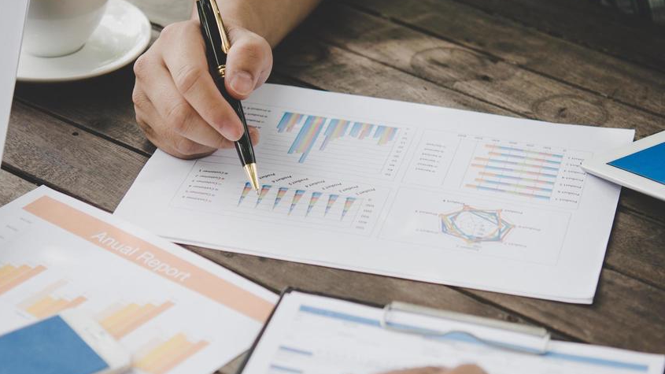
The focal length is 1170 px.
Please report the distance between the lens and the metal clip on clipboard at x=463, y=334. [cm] Approximately 59.1 cm.
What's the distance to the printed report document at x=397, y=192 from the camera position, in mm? I'd say 698 mm.
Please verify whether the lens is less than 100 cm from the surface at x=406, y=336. yes
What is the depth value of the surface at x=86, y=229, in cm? 66.6 cm.
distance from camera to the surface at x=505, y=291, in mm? Looks like 635 mm.
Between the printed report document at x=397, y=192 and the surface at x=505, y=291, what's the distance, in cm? ~10.2 cm
